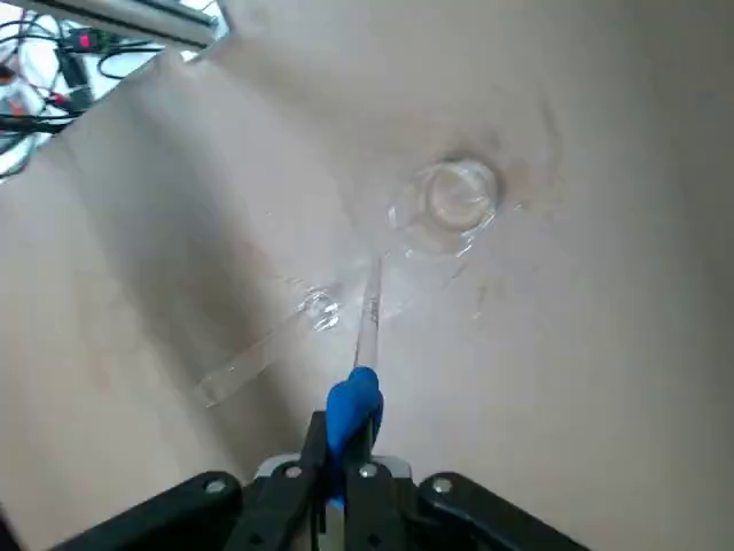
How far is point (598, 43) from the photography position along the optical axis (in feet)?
1.426

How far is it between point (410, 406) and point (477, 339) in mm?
147

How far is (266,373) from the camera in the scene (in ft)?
2.328

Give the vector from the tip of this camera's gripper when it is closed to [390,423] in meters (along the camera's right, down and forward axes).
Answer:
(0.041, 0.158, 0.493)

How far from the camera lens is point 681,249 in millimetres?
458

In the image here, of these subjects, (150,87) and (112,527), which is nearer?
(112,527)

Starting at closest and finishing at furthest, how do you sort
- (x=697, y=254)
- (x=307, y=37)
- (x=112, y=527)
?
(x=112, y=527) < (x=697, y=254) < (x=307, y=37)

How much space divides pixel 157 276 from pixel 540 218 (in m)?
0.598

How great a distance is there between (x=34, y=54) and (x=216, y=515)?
87.8cm

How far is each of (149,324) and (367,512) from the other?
0.790 m

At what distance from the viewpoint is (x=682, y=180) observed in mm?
441

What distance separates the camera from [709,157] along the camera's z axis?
428mm

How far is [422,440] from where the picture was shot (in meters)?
0.638

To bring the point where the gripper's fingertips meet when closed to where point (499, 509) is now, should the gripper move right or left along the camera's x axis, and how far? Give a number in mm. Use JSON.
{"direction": "right", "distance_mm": 36}

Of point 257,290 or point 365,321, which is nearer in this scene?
point 365,321

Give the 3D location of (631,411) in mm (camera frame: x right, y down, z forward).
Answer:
(312, 159, 522)

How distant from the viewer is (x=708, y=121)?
0.421 meters

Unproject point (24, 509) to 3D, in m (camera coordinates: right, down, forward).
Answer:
(-0.880, 0.593, 1.133)

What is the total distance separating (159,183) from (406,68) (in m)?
0.417

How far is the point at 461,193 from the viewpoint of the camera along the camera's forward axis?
52.2 centimetres

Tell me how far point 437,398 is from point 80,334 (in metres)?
0.699

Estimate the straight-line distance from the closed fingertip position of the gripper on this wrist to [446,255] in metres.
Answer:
0.417

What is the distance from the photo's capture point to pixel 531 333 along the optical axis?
53.9cm

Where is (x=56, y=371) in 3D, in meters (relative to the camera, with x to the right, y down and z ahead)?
(-0.650, 0.196, 0.917)

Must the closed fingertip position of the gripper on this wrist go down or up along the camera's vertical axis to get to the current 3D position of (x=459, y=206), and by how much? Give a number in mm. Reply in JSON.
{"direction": "up", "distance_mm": 139}

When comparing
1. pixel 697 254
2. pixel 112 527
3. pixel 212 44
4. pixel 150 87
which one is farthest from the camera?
pixel 150 87

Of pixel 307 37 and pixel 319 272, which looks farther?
pixel 319 272
